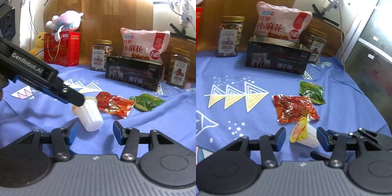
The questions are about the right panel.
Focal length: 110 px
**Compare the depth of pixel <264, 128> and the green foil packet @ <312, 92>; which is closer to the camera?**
pixel <264, 128>

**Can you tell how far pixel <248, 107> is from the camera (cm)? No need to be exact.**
20

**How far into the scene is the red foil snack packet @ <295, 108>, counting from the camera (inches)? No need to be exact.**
9

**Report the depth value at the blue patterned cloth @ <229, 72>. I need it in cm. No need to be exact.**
26

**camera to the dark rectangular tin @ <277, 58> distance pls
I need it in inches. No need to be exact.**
13

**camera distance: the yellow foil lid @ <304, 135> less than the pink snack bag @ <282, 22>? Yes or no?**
yes

